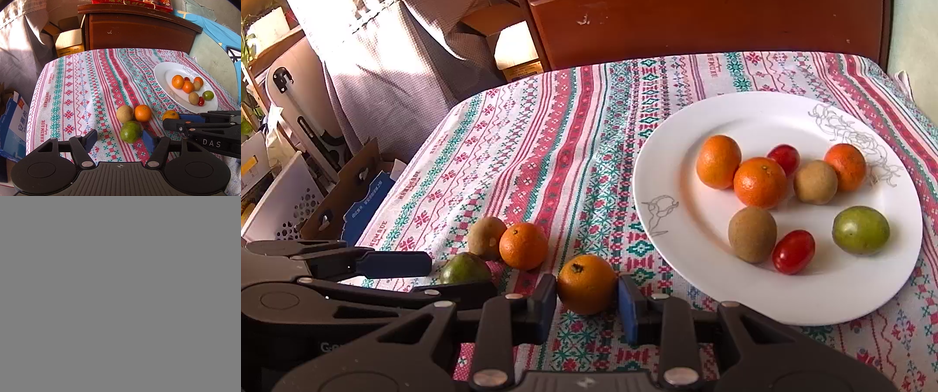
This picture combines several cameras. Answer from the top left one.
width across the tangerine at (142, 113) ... 2.9 cm
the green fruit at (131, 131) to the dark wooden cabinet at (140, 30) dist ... 33.0 cm
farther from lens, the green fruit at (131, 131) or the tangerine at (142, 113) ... The tangerine
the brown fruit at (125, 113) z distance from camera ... 16.9 cm
